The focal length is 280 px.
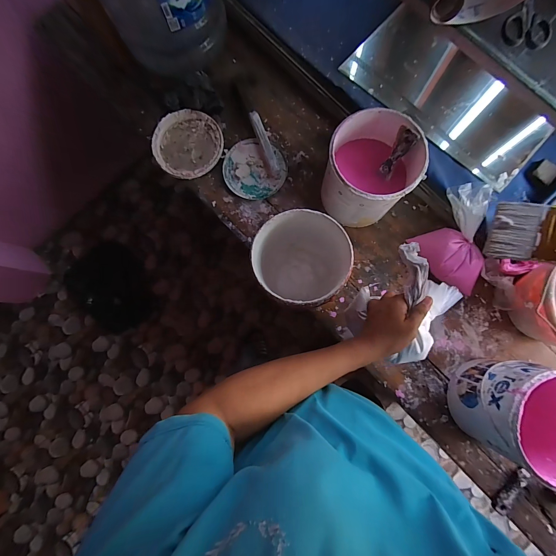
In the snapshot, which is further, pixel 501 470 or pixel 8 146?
pixel 8 146

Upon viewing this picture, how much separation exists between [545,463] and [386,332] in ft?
1.528

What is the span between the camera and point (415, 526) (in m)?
0.243

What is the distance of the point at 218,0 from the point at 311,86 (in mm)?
299

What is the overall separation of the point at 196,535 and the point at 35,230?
1.695 m

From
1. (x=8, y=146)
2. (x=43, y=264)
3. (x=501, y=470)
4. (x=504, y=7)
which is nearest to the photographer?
(x=504, y=7)

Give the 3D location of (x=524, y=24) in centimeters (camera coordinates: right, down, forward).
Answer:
(35.2, -36.2, 40.5)

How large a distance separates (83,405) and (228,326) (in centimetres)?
85.1

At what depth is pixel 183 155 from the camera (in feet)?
2.418

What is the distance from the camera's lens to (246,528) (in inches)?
7.79

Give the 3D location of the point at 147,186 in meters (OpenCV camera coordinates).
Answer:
(-0.703, -0.493, 1.535)

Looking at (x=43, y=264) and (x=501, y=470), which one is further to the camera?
(x=43, y=264)

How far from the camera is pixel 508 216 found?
13.62 inches

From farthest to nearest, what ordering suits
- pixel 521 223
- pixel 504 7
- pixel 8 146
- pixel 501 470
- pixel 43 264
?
pixel 43 264
pixel 8 146
pixel 501 470
pixel 504 7
pixel 521 223

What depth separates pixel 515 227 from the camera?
342mm

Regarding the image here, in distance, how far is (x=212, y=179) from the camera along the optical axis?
0.733 m

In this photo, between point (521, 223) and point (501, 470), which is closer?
point (521, 223)

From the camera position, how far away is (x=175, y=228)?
1552 millimetres

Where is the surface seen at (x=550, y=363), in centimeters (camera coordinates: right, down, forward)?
(59.9, 18.7, 62.3)

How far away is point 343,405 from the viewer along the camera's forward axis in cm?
38.9

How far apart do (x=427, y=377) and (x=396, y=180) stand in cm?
45.2

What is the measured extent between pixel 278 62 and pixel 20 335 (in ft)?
5.811

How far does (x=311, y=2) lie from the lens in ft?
2.501
